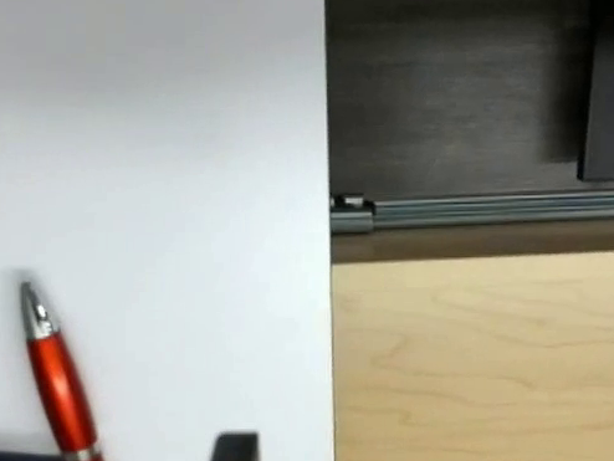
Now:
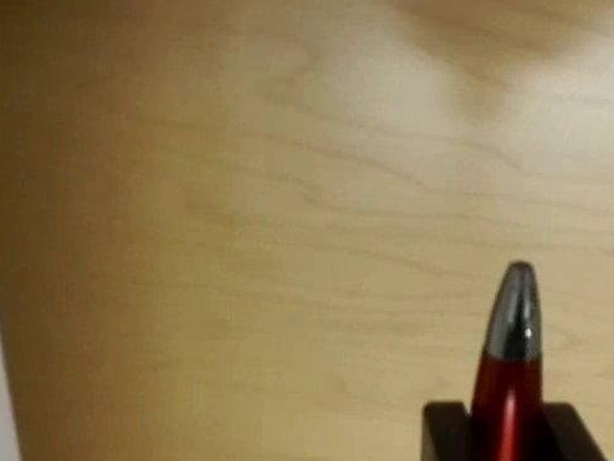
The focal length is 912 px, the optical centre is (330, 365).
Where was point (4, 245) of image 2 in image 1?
out of view
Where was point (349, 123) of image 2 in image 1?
[425, 375]
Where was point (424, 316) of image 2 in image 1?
out of view
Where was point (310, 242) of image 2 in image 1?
[402, 449]
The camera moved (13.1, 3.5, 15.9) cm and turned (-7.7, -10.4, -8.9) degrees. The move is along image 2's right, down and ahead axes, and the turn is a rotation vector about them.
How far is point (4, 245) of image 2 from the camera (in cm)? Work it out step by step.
Same point in image 1: out of view, so can't triangulate
Depth by eye ~ 33.1 cm
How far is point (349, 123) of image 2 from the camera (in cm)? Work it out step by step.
Same point in image 1: (425, 375)
Lens distortion: small
Corrected for the turn = (425, 375) rotated by (7.7, 10.4, 8.9) degrees = (605, 279)
Disparity in x = 605 - 349 = 256 px
Pixels from centre = 605 - 330 = 275 px
Depth = (focal length * move right - pixels from centre * move ahead) / disparity = (912 * 13.1 - 275 * 15.9) / 256 = (11947.2 - 4372.5) / 256 = 7574.7 / 256 = 29.6 cm
